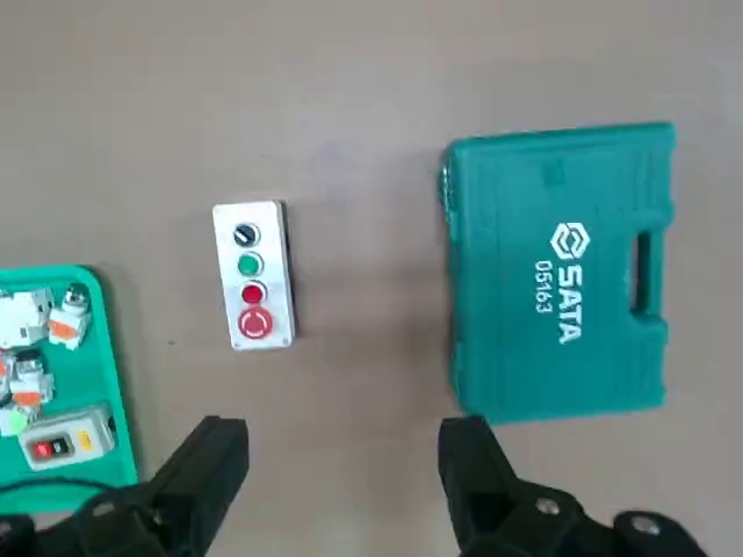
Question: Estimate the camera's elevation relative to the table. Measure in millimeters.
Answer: It's 574 mm up.

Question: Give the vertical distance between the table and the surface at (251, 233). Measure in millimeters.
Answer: It's 74 mm up.

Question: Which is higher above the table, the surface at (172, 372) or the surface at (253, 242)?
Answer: It's the surface at (253, 242).

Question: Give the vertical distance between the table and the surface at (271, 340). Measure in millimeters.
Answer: Its height is 70 mm.

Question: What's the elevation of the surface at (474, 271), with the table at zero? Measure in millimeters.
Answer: Its height is 72 mm.

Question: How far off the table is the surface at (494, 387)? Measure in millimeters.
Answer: Its height is 74 mm.

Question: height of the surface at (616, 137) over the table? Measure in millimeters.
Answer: It's 70 mm up.

